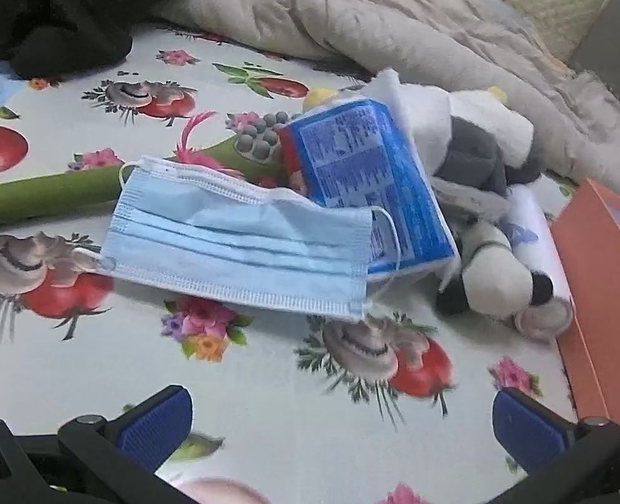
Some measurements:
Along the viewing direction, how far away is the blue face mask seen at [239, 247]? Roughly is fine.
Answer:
The distance between the lens and the blue face mask seen at [239, 247] is 317 millimetres.
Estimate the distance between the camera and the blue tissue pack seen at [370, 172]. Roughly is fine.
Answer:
The image puts the blue tissue pack seen at [370, 172] at a depth of 361 millimetres.
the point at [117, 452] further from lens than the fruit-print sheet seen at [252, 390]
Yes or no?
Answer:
No.
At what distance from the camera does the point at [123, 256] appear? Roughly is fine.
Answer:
The distance from the camera to the point at [123, 256] is 291 millimetres.
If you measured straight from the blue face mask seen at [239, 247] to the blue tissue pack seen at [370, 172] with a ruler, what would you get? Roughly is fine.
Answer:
The blue tissue pack seen at [370, 172] lies at a distance from the blue face mask seen at [239, 247] of about 120 millimetres.
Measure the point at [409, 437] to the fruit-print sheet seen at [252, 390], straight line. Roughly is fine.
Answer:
distance from the point at [409, 437] to the fruit-print sheet seen at [252, 390] is roughly 108 millimetres
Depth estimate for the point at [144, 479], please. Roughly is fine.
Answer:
Along the camera's viewing axis, the point at [144, 479] is 69 millimetres out.
